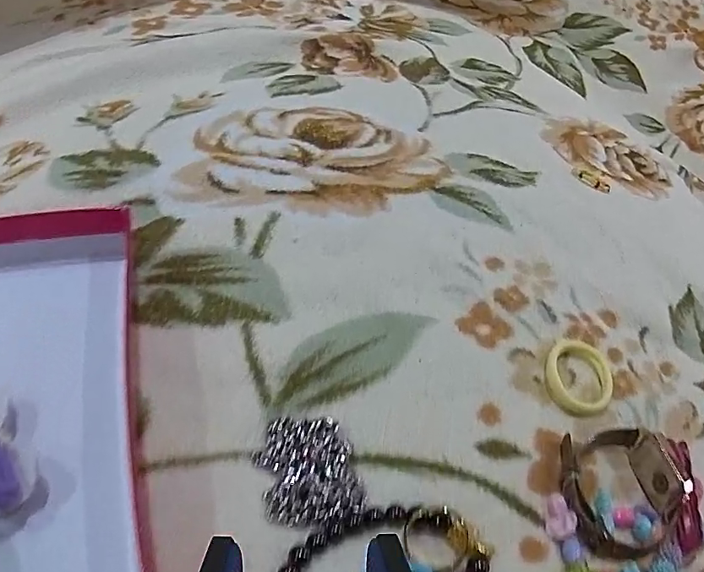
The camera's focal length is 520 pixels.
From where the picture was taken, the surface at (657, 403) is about 9 inches away.
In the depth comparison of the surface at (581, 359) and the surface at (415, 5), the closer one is the surface at (581, 359).
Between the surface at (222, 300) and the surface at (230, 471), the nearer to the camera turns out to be the surface at (230, 471).
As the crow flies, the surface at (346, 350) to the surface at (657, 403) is 6 inches.
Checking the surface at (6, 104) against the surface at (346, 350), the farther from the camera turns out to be the surface at (6, 104).
